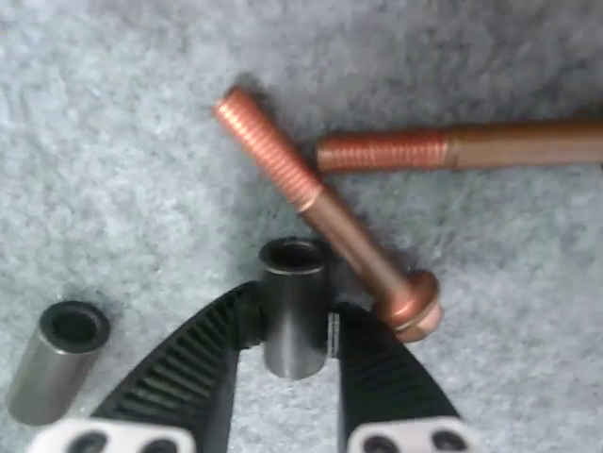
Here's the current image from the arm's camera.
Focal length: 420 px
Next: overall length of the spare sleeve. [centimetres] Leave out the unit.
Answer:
3.8
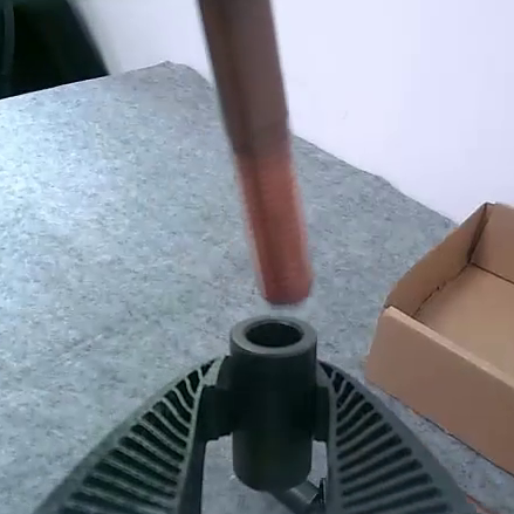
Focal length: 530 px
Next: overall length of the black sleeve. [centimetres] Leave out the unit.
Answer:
4.3
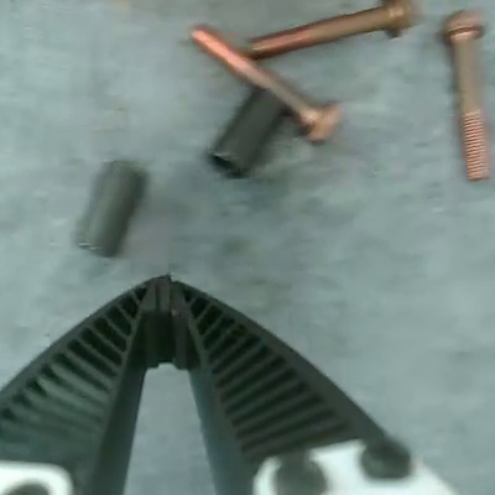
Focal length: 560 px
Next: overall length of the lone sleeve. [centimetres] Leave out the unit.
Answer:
3.7
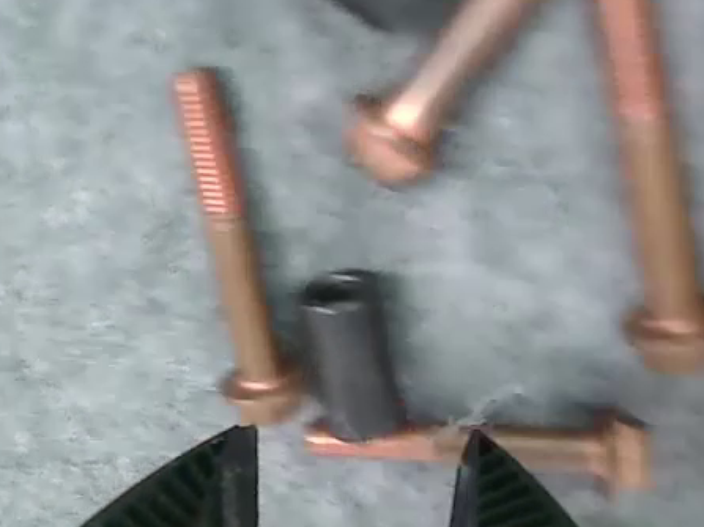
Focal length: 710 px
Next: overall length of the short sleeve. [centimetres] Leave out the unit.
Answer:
3.8
